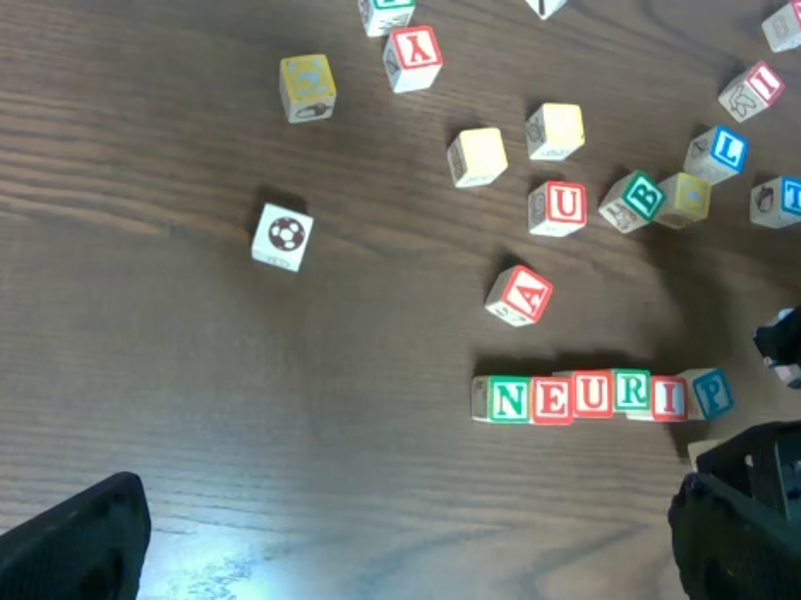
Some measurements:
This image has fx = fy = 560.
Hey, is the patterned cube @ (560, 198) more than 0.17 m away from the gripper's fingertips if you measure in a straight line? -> Yes
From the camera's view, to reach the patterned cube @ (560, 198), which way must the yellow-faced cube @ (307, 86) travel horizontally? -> right
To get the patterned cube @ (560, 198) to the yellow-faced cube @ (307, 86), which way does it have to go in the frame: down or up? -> up
